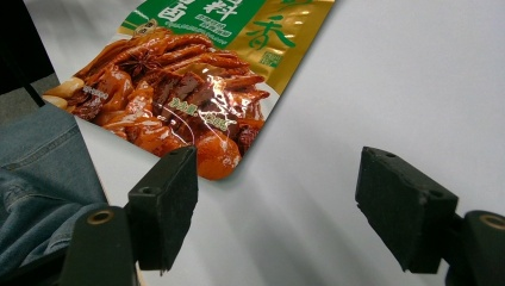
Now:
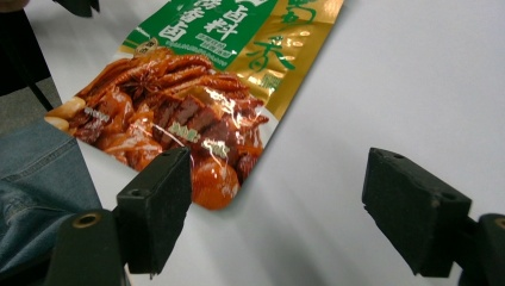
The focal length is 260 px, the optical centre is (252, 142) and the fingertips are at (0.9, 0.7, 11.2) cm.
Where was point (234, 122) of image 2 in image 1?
[234, 96]
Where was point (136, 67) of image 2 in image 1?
[135, 46]
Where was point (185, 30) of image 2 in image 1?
[184, 11]
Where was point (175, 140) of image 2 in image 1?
[175, 115]
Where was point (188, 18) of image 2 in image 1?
[187, 0]
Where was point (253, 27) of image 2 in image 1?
[253, 8]
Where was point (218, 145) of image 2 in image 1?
[219, 119]
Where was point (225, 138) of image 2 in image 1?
[226, 112]
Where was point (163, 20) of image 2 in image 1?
[162, 2]
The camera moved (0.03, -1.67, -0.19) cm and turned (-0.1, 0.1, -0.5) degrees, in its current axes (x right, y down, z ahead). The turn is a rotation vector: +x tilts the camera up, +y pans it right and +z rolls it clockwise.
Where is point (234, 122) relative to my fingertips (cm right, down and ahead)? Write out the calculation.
Match in image 1: (234, 96)
Lens distortion: small
Corrected for the turn = (234, 96) rotated by (0.1, -0.1, 0.5) degrees = (234, 95)
Shift in y = 95 - 122 = -27 px
Pixels from centre = 95 - 142 = -47 px
Depth = (focal length * move down - pixels from centre * move ahead) / shift = (260 * (-1.67) - (-47) * (-0.19)) / (-27) = (-434.2 - 8.93) / (-27) = -443.13 / (-27) = 16.4 cm
Right of the camera = (x - centre x) * depth / focal length = (234 - 252) * 16.4 / 260 = -1.1 cm
Down from the camera = (y - centre y) * depth / focal length = (122 - 142) * 16.4 / 260 = -1.3 cm
Offset = (right, down, depth) - fingertips = (-1.1, -1.3, 16.4) - (0.9, 0.7, 11.2) = (-2.0, -2.0, 5.2) cm
If I closed now, would that point be between the fingertips? no
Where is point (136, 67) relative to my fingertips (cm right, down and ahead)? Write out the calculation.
Match in image 1: (135, 46)
Lens distortion: small
Corrected for the turn = (135, 46) rotated by (0.1, -0.1, 0.5) degrees = (135, 44)
Shift in y = 44 - 67 = -23 px
Pixels from centre = 44 - 142 = -98 px
Depth = (focal length * move down - pixels from centre * move ahead) / shift = (260 * (-1.67) - (-98) * (-0.19)) / (-23) = (-434.2 - 18.62) / (-23) = -452.82 / (-23) = 19.7 cm
Right of the camera = (x - centre x) * depth / focal length = (136 - 252) * 19.7 / 260 = -8.8 cm
Down from the camera = (y - centre y) * depth / focal length = (67 - 142) * 19.7 / 260 = -5.7 cm
Offset = (right, down, depth) - fingertips = (-8.8, -5.7, 19.7) - (0.9, 0.7, 11.2) = (-9.7, -6.4, 8.5) cm
If I closed now, would that point be between the fingertips? no
